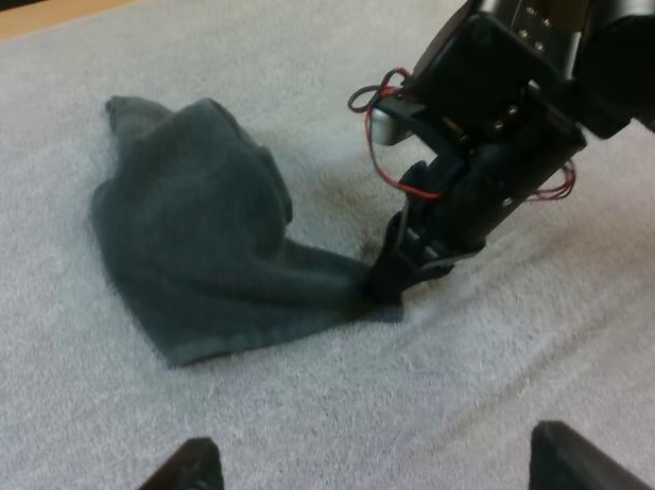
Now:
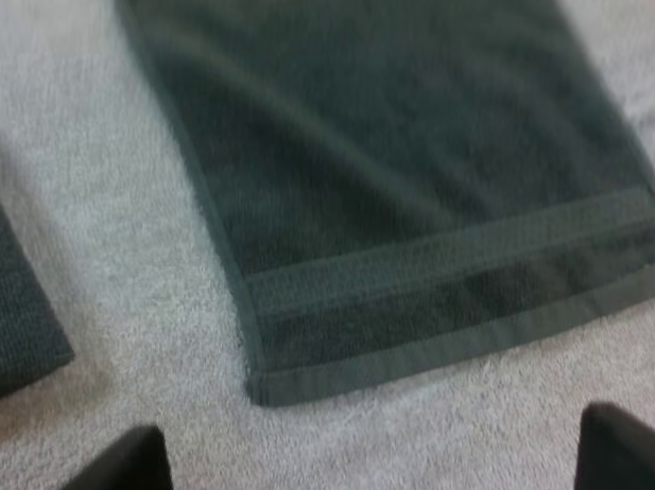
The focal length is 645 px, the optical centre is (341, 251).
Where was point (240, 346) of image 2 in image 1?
out of view
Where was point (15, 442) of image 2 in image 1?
out of view
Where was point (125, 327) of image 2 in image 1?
out of view
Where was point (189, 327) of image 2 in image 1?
out of view
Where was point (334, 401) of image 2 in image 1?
out of view
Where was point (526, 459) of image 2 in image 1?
out of view
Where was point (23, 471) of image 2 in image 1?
out of view
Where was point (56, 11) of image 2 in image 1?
out of view
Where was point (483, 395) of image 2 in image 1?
out of view
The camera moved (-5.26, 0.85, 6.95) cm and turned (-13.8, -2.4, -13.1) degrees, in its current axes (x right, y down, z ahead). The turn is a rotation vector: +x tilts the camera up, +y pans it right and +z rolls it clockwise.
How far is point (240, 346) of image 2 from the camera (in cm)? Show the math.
Match in image 1: out of view, so can't triangulate
Depth ≈ 31.0 cm
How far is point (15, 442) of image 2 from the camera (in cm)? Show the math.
Match in image 1: out of view, so can't triangulate
Depth ≈ 27.8 cm
